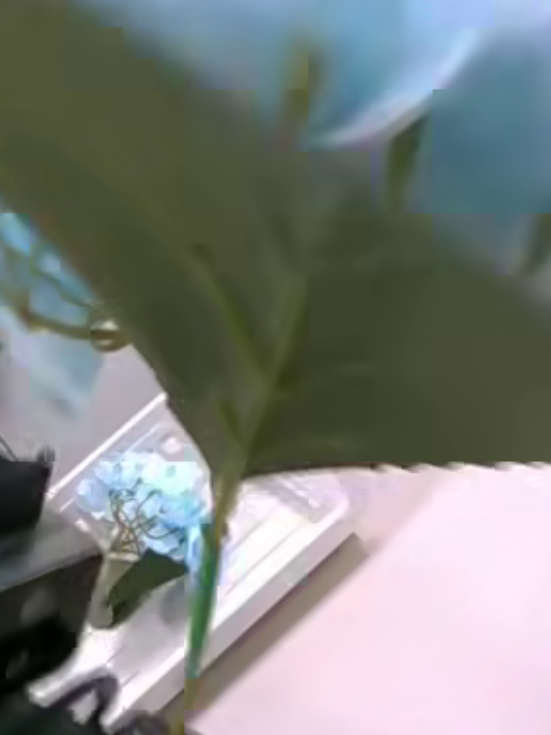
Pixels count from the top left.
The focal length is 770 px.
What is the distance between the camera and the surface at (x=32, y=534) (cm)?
18.8 cm
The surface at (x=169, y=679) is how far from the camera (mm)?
538 mm
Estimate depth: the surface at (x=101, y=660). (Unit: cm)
65.4 cm
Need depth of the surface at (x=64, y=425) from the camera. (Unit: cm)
222.1 cm
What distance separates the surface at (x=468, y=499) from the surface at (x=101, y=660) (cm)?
35.2 cm
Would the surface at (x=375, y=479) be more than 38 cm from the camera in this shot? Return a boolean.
true
